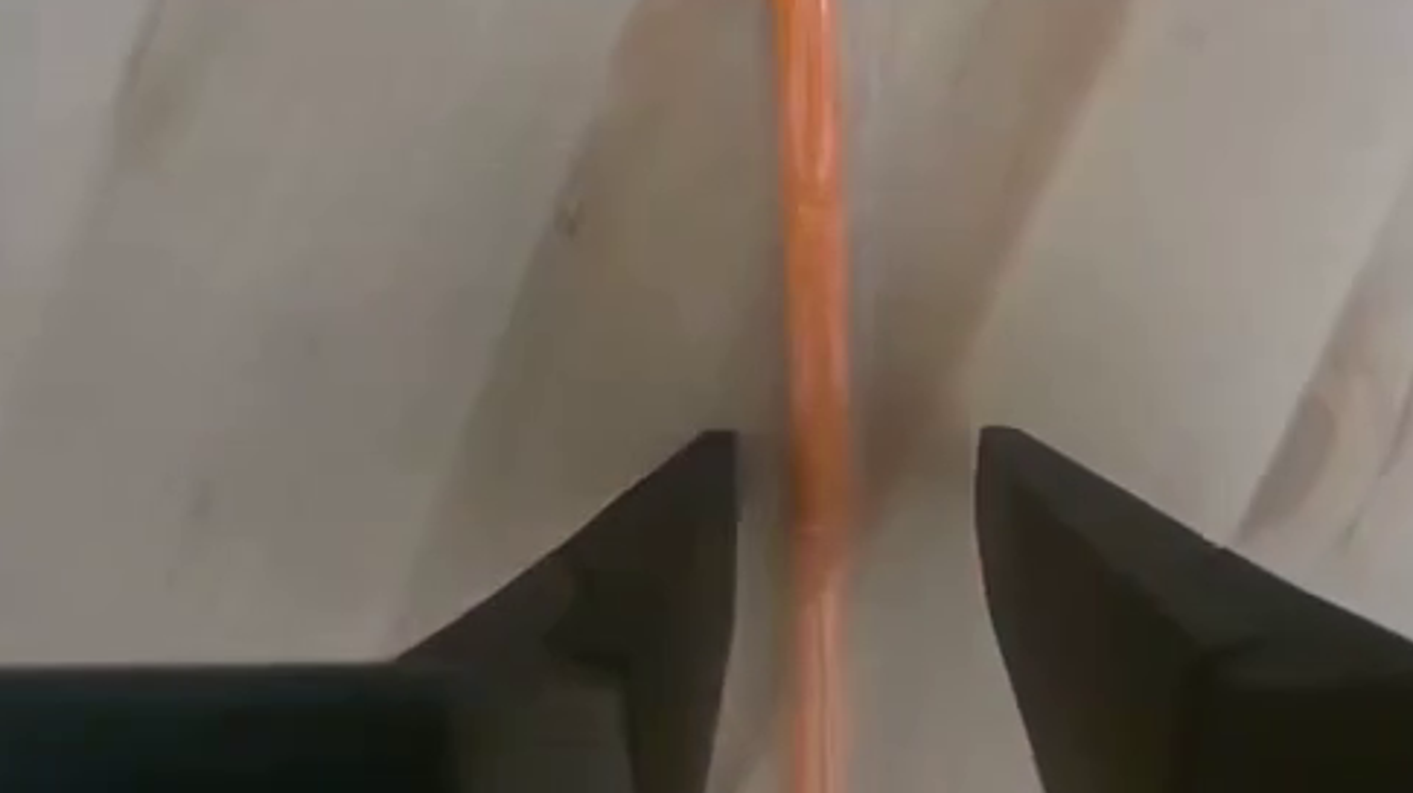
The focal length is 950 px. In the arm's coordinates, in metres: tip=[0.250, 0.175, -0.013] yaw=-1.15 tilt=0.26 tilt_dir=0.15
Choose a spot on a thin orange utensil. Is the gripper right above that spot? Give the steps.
Thin orange utensil: pixel (805, 155)
Spot straight below the gripper: (866, 468)
Offset right in the image ≈ -0.007 m
Offset up in the image ≈ 0.036 m
Image right, in the arm's axes = (cos(yaw), sin(yaw)) = (cos(-1.15), sin(-1.15)) = (0.408, -0.913)
Image up, in the arm's axes = (-sin(yaw), cos(yaw)) = (0.913, 0.408)
Move = offset right × image right + offset up × image up = -0.007 × (0.408, -0.913) + 0.036 × (0.913, 0.408) = (0.030, 0.021) m
Target = tip + move = (0.250, 0.175) + (0.030, 0.021) = (0.280, 0.196) m
Distance to move = √(0.030² + 0.021²) = 0.037 m
Lined up (within 0.02 m)? 0.037 ≥ 0.02, so no
